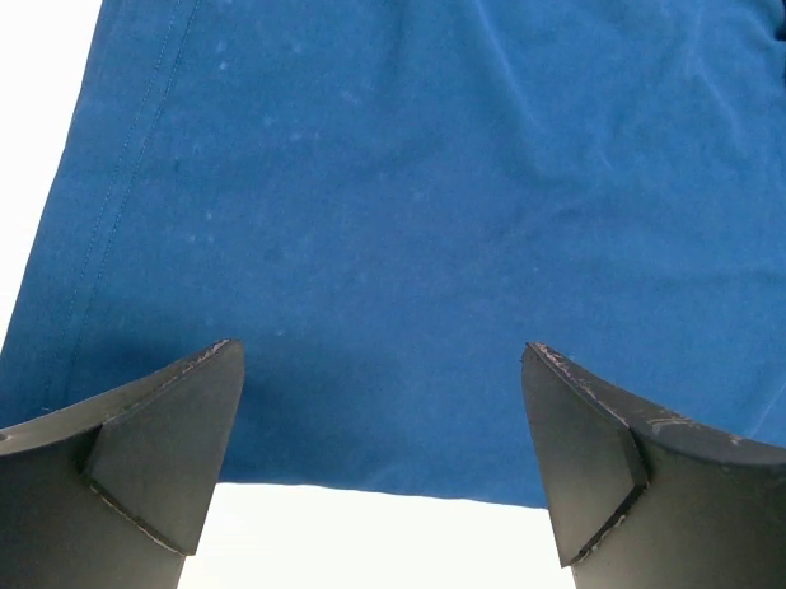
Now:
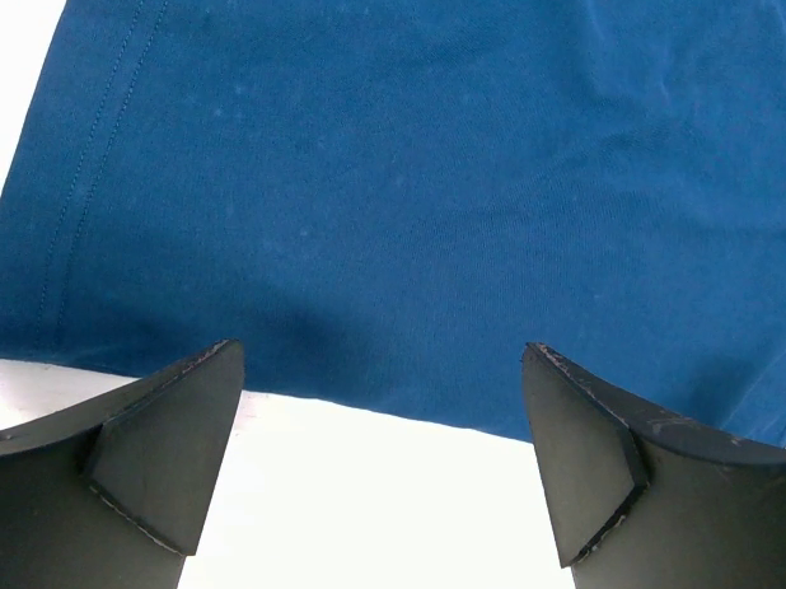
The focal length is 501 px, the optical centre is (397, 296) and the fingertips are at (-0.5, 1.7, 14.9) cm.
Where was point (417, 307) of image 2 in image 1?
[395, 386]
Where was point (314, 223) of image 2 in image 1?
[288, 323]
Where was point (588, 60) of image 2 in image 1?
[528, 148]
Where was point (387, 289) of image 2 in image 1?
[363, 373]
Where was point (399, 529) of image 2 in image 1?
out of view
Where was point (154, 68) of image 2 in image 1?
[134, 209]
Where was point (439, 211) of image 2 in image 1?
[404, 298]
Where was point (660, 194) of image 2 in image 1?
[620, 254]
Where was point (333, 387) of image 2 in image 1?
[321, 469]
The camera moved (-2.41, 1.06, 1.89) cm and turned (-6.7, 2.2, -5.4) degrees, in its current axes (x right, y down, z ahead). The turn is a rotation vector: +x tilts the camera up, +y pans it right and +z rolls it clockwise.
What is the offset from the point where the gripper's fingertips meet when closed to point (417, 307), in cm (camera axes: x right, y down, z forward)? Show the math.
Same point in image 1: (395, 386)
Lens distortion: small
Corrected for the turn = (395, 386) rotated by (6.7, -2.2, 5.4) degrees = (370, 325)
Disparity in x = 370 - 417 = -47 px
Pixels from centre = 370 - 397 = -27 px
Depth = (focal length * move right - pixels from centre * move ahead) / disparity = (501 * (-2.41) - (-27) * 1.89) / (-47) = (-1207.41 - (-51.03)) / (-47) = -1156.38 / (-47) = 24.6 cm
Right of the camera = (x - centre x) * depth / focal length = (417 - 397) * 24.6 / 501 = 1.0 cm
Down from the camera = (y - centre y) * depth / focal length = (307 - 296) * 24.6 / 501 = 0.5 cm
From the fingertips = (right, down, depth) - fingertips = (1.0, 0.5, 24.6) - (-0.5, 1.7, 14.9) = (1.5, -1.2, 9.7) cm
Between the fingers? no
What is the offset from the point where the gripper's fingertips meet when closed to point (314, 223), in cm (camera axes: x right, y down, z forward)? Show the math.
Same point in image 1: (288, 323)
Lens distortion: small
Corrected for the turn = (288, 323) rotated by (6.7, -2.2, 5.4) degrees = (268, 253)
Disparity in x = 268 - 314 = -46 px
Pixels from centre = 268 - 397 = -129 px
Depth = (focal length * move right - pixels from centre * move ahead) / disparity = (501 * (-2.41) - (-129) * 1.89) / (-46) = (-1207.41 - (-243.81)) / (-46) = -963.6 / (-46) = 20.9 cm
Right of the camera = (x - centre x) * depth / focal length = (314 - 397) * 20.9 / 501 = -3.5 cm
Down from the camera = (y - centre y) * depth / focal length = (223 - 296) * 20.9 / 501 = -3.0 cm
From the fingertips = (right, down, depth) - fingertips = (-3.5, -3.0, 20.9) - (-0.5, 1.7, 14.9) = (-3.0, -4.7, 6.0) cm
Between the fingers? no
